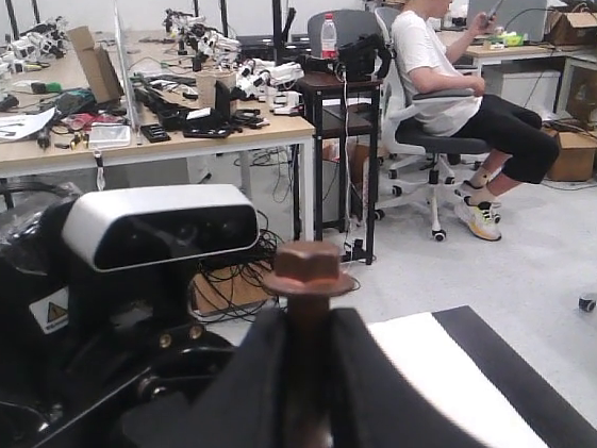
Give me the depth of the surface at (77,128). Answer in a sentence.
In this image, the depth of the surface at (77,128) is roughly 1.814 m.

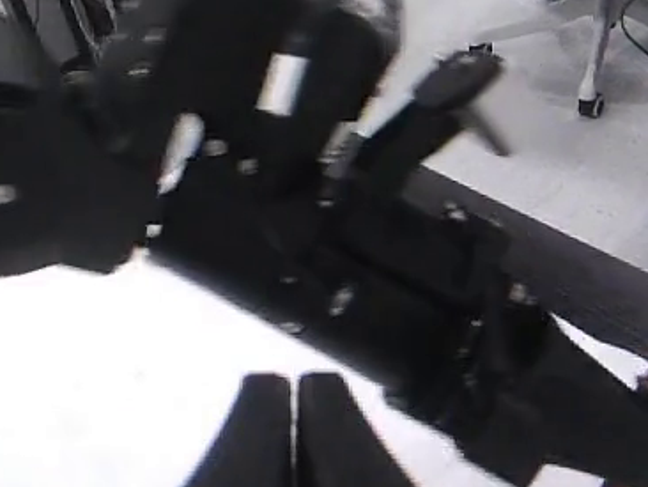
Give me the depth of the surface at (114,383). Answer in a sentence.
In this image, the depth of the surface at (114,383) is roughly 0.638 m.

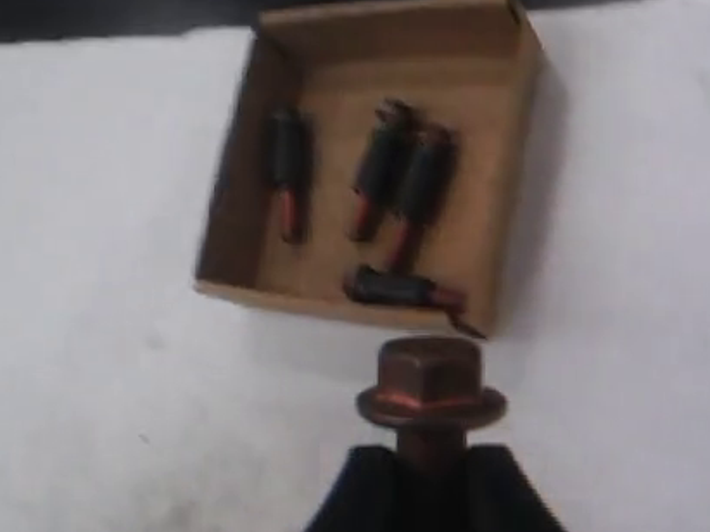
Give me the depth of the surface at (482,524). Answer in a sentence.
In this image, the depth of the surface at (482,524) is roughly 0.092 m.

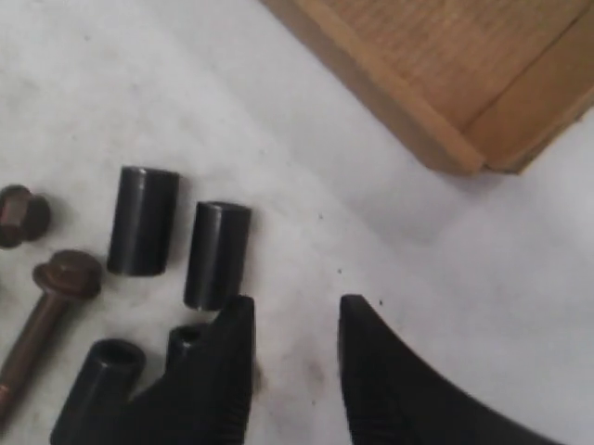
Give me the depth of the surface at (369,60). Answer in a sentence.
In this image, the depth of the surface at (369,60) is roughly 0.120 m.

